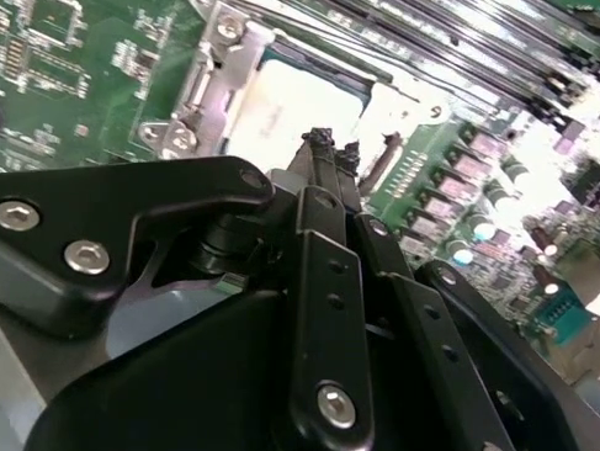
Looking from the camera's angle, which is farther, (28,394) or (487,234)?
(487,234)

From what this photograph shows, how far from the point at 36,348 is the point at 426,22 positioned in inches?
6.00

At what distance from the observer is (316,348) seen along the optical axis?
0.071 m

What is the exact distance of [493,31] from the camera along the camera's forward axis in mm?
165

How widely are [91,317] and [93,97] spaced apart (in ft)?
0.443

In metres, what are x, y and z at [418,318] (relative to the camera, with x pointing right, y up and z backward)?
(0.021, -0.017, -0.090)

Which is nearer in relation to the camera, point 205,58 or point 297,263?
point 297,263

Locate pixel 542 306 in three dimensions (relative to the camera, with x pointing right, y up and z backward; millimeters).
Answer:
(115, -38, -238)

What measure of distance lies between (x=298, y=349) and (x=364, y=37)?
0.129 meters

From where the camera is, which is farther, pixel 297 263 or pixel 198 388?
pixel 297 263

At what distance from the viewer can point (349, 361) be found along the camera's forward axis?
7.2cm

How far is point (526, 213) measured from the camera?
209 millimetres

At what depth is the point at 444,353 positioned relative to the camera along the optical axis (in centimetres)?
8.4

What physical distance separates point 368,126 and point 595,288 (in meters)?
0.113

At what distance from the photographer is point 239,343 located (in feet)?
0.246

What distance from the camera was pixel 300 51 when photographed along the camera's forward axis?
167mm

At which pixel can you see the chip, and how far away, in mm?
(283,110), 175 mm

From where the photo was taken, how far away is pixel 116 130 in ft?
0.612
